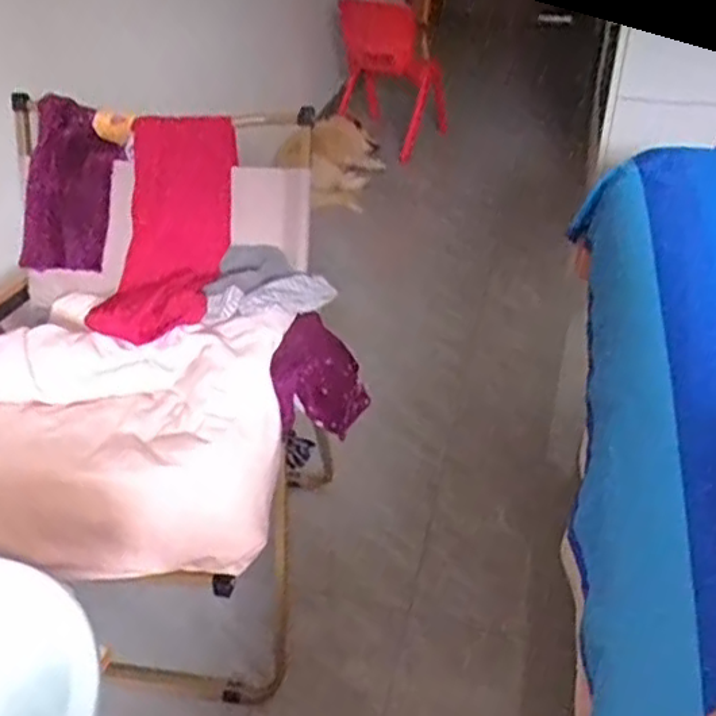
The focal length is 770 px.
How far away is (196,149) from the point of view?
116.8 cm

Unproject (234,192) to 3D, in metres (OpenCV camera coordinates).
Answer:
(-0.193, -0.259, 1.198)

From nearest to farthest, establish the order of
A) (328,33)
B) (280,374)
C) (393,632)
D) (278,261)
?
1. (280,374)
2. (278,261)
3. (393,632)
4. (328,33)

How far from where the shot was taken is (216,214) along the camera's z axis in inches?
47.60

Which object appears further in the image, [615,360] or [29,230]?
[29,230]

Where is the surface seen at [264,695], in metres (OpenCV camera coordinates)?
(-0.146, 0.522, 1.188)

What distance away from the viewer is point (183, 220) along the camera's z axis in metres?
1.22

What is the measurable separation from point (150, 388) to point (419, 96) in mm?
1879

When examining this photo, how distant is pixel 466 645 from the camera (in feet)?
4.34

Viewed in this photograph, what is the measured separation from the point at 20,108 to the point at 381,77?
1.80 meters

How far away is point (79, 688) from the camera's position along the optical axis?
1.747 ft

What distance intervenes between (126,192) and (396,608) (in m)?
0.84

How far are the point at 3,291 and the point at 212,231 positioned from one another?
358 millimetres

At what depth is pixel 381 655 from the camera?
129.2 cm

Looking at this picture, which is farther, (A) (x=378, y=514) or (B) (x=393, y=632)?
(A) (x=378, y=514)

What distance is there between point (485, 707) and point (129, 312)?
33.66 inches

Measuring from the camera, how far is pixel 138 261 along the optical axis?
1.25 m

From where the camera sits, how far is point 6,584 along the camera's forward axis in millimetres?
603

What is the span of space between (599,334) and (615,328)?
0.218 feet

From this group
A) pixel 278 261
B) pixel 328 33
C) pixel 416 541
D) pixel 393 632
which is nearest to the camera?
pixel 278 261

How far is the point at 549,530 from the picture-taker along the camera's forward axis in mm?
1505

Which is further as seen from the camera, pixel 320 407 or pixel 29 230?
pixel 29 230

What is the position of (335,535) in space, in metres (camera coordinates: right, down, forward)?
(-0.042, 0.337, 1.455)
